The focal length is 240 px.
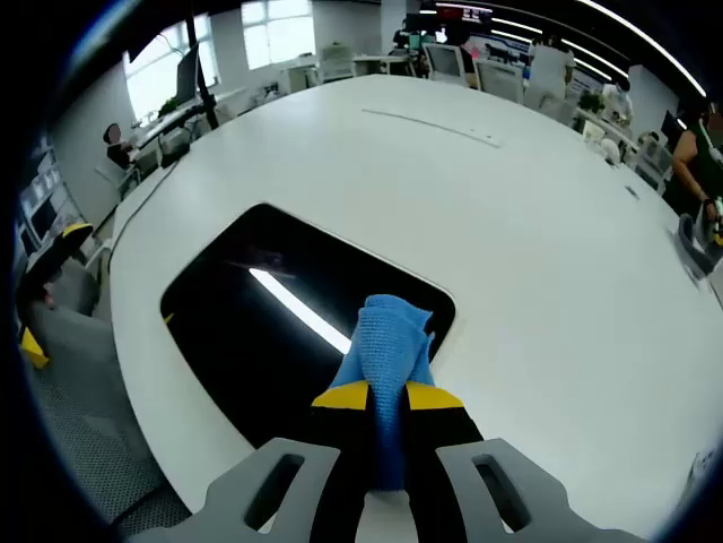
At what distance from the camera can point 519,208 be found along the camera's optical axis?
0.219 m

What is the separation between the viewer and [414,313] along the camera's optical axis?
126mm

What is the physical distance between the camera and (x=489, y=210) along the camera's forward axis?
21.4 centimetres

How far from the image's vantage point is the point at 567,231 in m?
0.202

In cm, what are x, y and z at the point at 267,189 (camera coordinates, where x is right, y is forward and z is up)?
(-13.0, 24.6, 10.4)

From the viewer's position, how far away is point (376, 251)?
0.608ft

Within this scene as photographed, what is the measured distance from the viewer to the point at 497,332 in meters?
0.145

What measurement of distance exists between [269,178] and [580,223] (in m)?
0.396

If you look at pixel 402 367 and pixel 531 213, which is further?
pixel 531 213

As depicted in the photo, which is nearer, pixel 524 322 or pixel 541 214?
pixel 524 322

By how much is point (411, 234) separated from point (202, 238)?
21.9 centimetres

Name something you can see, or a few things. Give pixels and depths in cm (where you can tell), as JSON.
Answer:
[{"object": "bunched blue cleaning cloth", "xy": [390, 345], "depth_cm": 10.9}, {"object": "mirror", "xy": [271, 328]}]

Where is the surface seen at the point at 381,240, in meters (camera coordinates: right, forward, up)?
(0.003, 0.192, 0.031)

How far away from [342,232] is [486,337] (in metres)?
0.139

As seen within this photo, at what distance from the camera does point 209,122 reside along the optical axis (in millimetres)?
619

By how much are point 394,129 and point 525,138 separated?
281mm

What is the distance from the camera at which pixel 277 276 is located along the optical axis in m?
0.169
